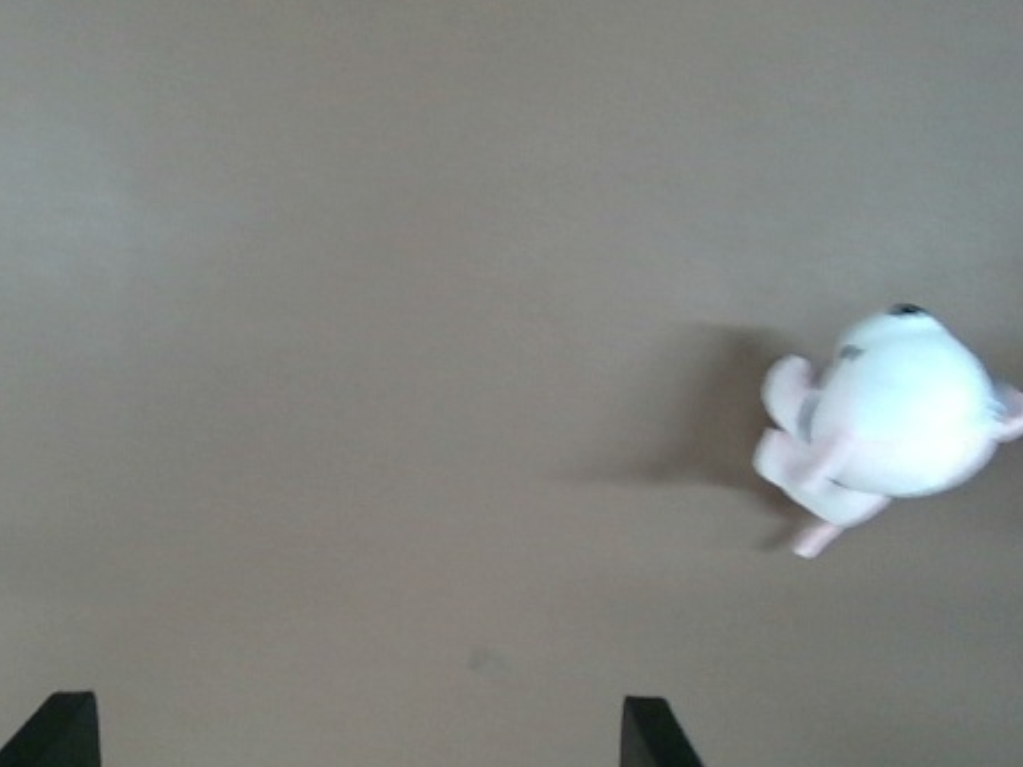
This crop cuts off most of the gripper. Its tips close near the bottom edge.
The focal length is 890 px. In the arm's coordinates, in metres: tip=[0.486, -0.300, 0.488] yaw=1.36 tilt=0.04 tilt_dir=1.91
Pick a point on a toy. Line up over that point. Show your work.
Toy: pixel (903, 416)
Where the gripper would land: (382, 453)
Offset right in the image ~ 0.298 m
Offset up in the image ~ 0.032 m
Image right, in the arm's axes = (cos(yaw), sin(yaw)) = (cos(1.36), sin(1.36)) = (0.209, 0.978)
Image up, in the arm's axes = (-sin(yaw), cos(yaw)) = (-0.978, 0.209)
Move = offset right * image right + offset up * image up = 0.298 * (0.209, 0.978) + 0.032 * (-0.978, 0.209) = (0.031, 0.298) m
New position = tip + move = (0.486, -0.300) + (0.031, 0.298) = (0.517, -0.002) m
Length of the move = sqrt(0.031**2 + 0.298**2) = 0.300 m
Already lined up (within 0.02 m)? 0.300 >= 0.02, so no
